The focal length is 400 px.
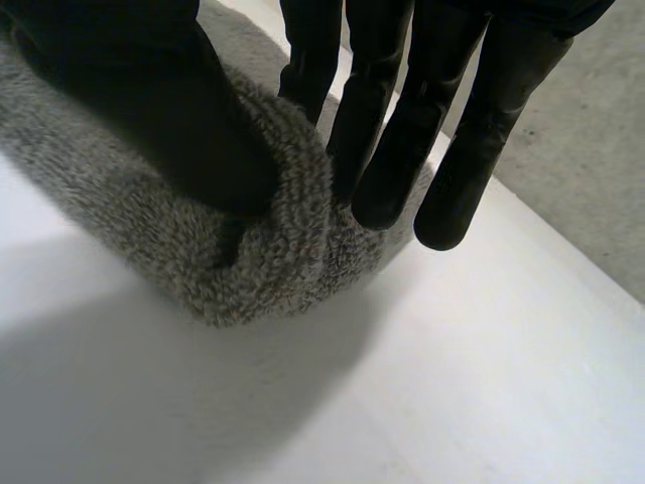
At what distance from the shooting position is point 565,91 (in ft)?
1.734

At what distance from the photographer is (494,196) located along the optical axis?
51.9cm

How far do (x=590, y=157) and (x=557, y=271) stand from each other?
19.1 centimetres

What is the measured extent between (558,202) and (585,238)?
61 mm

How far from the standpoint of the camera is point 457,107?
0.605m

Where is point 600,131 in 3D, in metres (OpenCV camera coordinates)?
(0.370, -0.141, 0.517)

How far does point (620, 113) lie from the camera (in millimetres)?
502

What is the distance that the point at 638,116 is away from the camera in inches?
19.41

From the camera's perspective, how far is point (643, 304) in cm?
52.9

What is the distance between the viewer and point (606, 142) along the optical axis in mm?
515

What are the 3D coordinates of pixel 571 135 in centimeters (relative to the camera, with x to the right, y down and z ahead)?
(34.4, -14.0, 53.5)

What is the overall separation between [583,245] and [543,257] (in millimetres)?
150

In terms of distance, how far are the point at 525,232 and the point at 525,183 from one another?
131 mm

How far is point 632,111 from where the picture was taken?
1.624 feet

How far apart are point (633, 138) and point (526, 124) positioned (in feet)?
0.414

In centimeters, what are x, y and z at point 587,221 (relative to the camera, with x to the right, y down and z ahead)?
(37.1, -2.4, 54.5)

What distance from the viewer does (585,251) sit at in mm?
553
